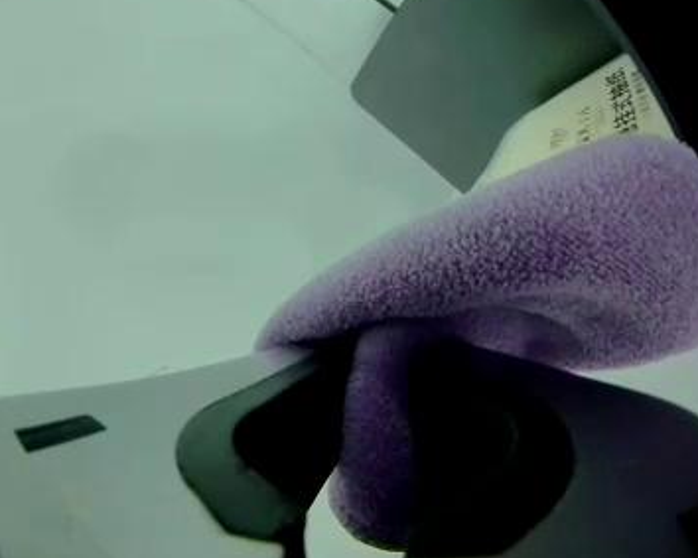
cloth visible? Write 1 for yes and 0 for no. 1
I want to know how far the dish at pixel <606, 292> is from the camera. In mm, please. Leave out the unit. No dish visible.
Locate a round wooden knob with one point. Not in this picture.
